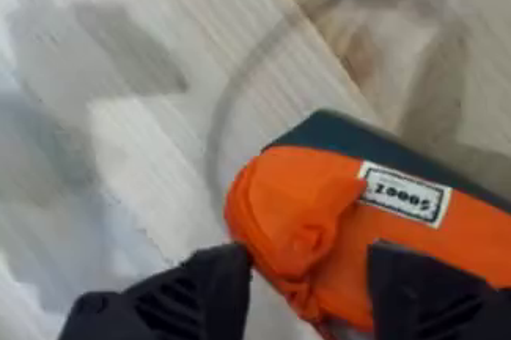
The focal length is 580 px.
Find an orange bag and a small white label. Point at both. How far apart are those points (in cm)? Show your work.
Orange bag: pixel (337, 191), depth ≈ 22.7 cm
Small white label: pixel (403, 194), depth ≈ 23.1 cm
Offset across the image ≈ 2.7 cm
Depth offset = 23.1 − 22.7 = 0.4 cm
Straight-line distance = √(offset across the image² + depth offset²) = √(2.7² + 0.4²) = 2.7 cm
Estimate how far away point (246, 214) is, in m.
0.222
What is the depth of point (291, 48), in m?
0.261
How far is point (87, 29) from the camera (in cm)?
27.9
